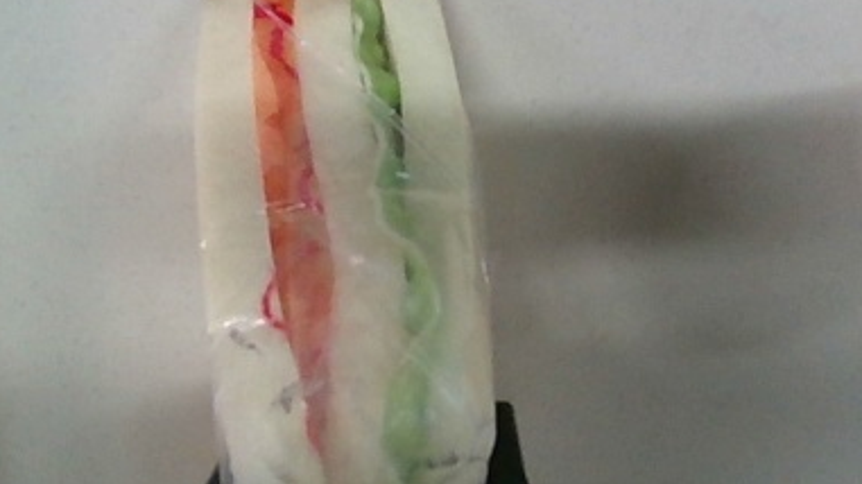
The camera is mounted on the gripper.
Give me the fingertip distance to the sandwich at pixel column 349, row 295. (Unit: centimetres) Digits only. 4.6
